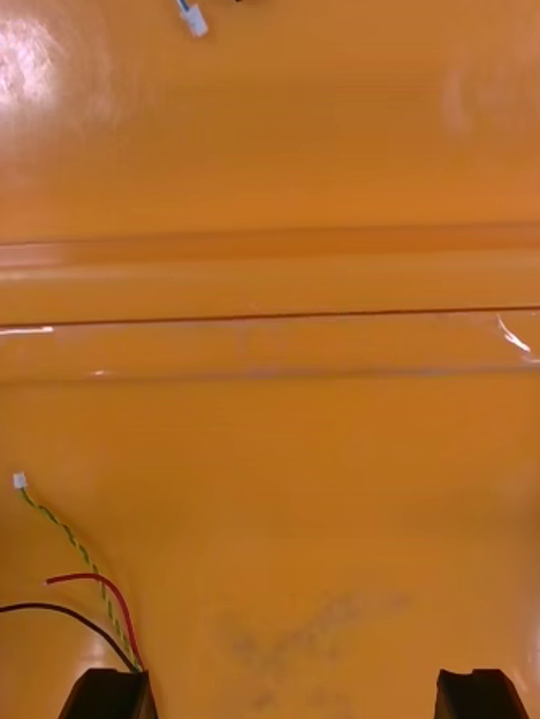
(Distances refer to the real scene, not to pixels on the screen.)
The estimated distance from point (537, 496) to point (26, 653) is 22.2 centimeters.
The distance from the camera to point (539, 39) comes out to 20.9 centimeters.
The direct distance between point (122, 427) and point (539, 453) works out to 16.1 centimeters.
